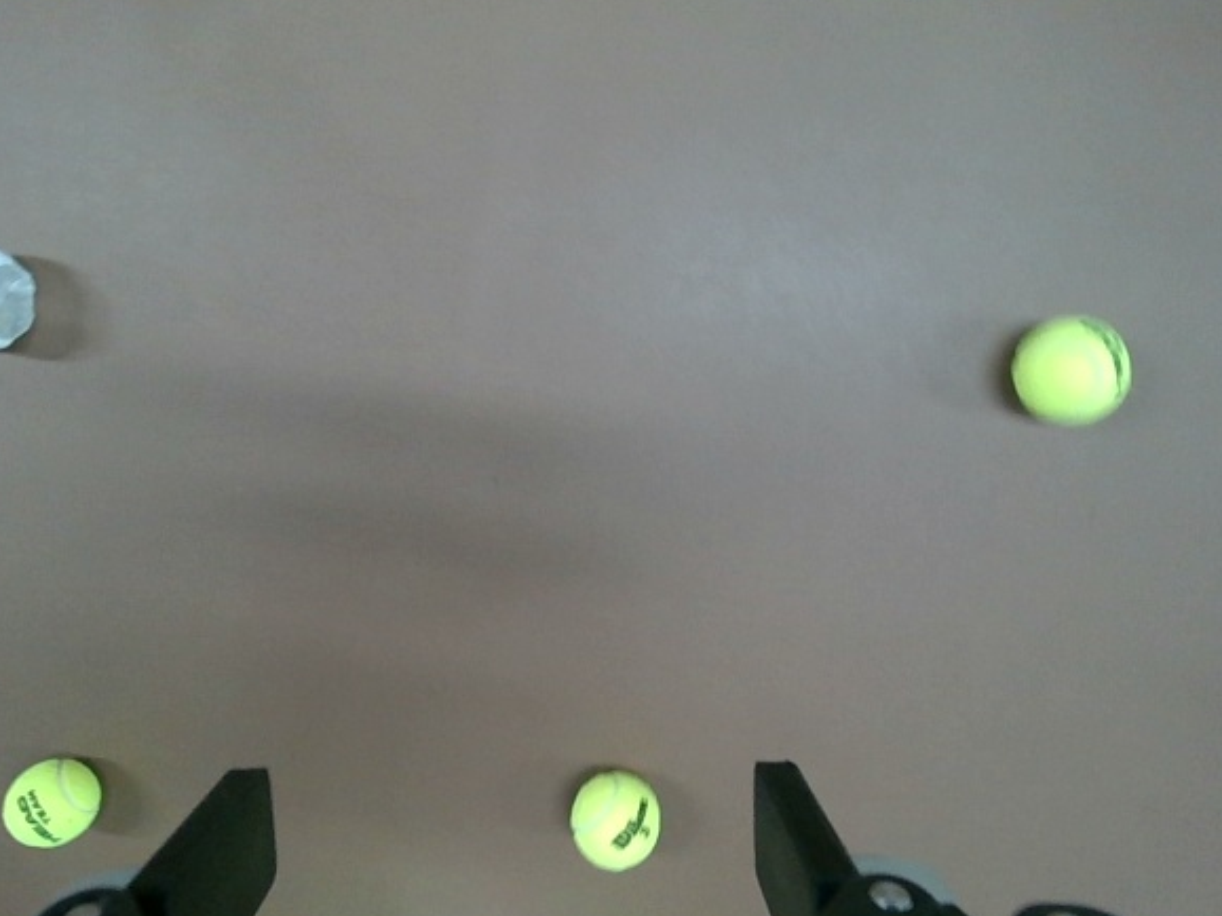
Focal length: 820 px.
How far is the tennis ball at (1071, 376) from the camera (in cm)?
53.1
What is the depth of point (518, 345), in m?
0.60
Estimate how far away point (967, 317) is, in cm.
56.7
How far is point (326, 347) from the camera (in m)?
0.61
